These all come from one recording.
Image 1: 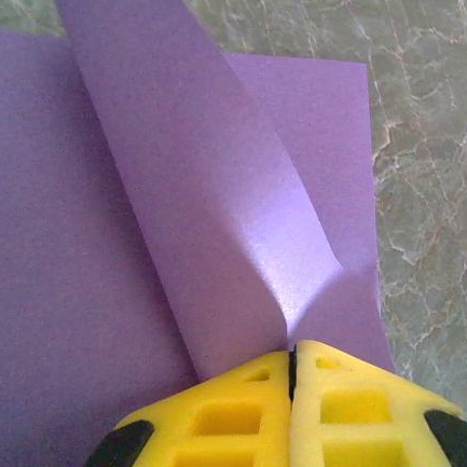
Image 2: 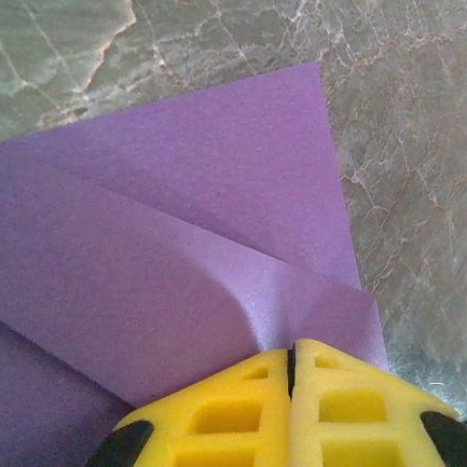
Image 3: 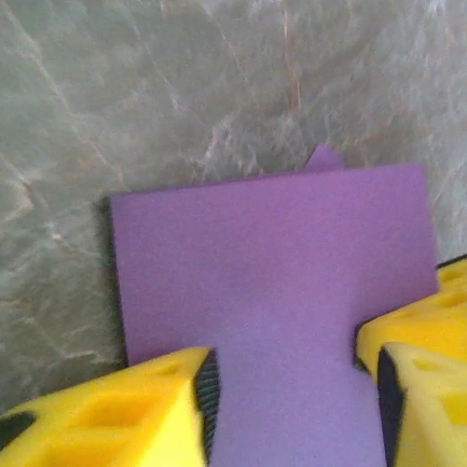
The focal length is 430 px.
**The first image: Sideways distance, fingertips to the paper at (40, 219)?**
left by 4.0 centimeters

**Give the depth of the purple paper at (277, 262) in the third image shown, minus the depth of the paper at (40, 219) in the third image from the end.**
4.5 centimeters

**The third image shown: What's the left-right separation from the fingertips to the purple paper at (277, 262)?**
left by 0.6 centimeters

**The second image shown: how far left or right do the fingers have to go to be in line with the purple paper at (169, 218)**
left by 2.3 centimeters

